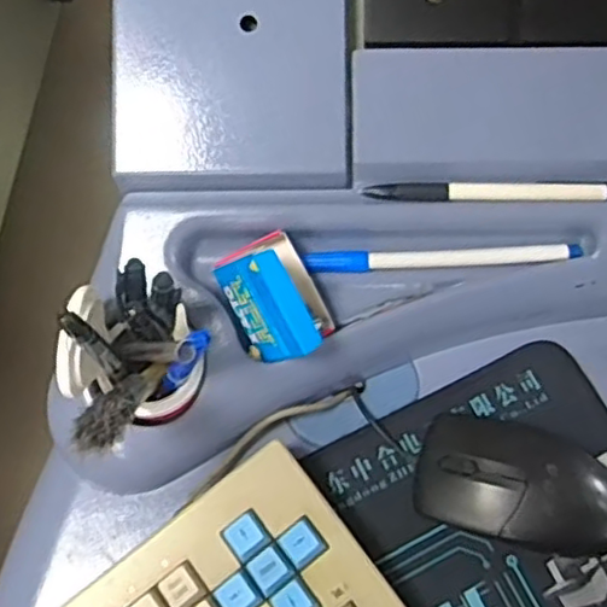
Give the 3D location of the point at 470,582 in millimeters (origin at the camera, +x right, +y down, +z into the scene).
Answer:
(85, 142, 392)

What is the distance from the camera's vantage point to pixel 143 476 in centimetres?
40.9

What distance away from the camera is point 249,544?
0.368 metres

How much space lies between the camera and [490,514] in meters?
0.377

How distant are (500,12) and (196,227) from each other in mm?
197

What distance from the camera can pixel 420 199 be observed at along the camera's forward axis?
39.7 cm

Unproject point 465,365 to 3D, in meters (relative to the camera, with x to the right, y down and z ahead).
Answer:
(0.092, 0.034, 0.430)

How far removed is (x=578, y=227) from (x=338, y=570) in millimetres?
213

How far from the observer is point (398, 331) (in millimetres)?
429

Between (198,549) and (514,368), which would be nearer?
(198,549)

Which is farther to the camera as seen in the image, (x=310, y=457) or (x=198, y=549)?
(x=310, y=457)

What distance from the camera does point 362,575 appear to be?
36.8cm

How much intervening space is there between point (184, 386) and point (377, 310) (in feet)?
0.355

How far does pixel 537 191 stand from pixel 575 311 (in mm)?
75

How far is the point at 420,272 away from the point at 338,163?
0.245 ft

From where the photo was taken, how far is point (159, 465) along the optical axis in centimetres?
40.8

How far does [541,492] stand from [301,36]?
26.2cm

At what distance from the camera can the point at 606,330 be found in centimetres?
43.1

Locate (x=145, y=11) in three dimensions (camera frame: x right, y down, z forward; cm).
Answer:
(-8.4, -15.6, 39.7)

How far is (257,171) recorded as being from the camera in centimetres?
40.2
